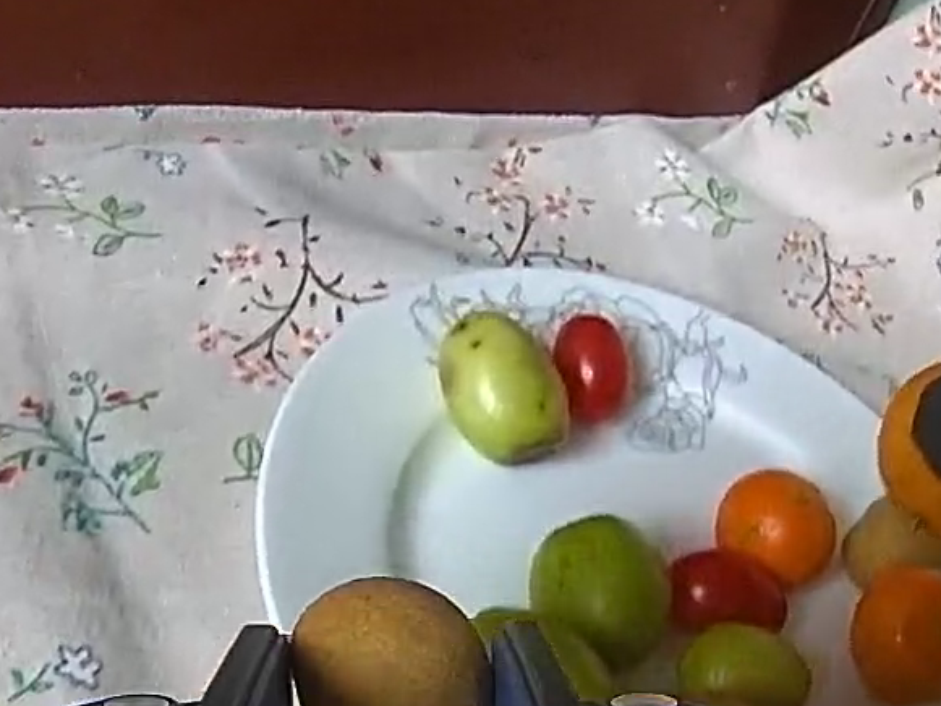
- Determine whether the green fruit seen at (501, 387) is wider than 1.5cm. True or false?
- True
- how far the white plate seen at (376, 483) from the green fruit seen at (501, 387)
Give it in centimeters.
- It comes to 3.5cm.
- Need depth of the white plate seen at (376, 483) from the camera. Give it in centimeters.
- The white plate seen at (376, 483) sits about 26.0cm away.
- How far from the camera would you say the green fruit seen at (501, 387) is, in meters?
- Estimated at 0.269m.
